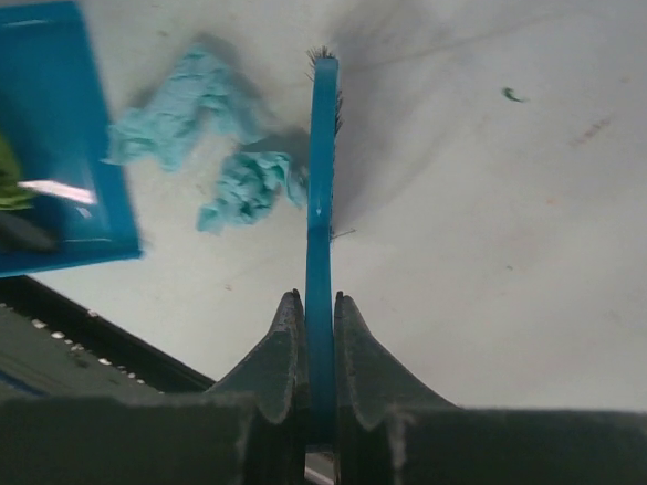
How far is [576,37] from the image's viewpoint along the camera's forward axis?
0.689 ft

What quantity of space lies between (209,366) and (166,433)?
301 mm

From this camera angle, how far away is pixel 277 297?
0.286 metres

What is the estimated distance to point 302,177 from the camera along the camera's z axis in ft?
0.779

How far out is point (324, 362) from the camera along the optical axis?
9.2 centimetres

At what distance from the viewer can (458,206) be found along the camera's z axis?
0.253 metres

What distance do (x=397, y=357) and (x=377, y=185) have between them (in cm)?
12.3

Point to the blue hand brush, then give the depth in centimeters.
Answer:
(322, 182), 14.9 centimeters

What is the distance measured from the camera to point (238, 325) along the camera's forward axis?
29.8cm

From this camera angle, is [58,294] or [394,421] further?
[58,294]

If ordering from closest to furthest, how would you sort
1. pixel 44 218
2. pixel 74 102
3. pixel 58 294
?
pixel 74 102 → pixel 44 218 → pixel 58 294

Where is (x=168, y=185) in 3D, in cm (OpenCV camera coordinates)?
(-8.1, -3.0, 25.0)

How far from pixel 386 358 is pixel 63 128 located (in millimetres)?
214

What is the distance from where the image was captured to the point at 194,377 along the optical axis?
32.6 cm

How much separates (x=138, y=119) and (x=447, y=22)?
0.477 feet

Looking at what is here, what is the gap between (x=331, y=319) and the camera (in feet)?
0.379

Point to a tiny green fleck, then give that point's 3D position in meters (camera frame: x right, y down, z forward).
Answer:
(512,94), at (0.089, -0.070, 0.223)

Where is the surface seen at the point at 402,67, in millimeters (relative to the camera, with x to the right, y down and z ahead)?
(36, -80, 218)

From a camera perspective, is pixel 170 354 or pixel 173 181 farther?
pixel 170 354
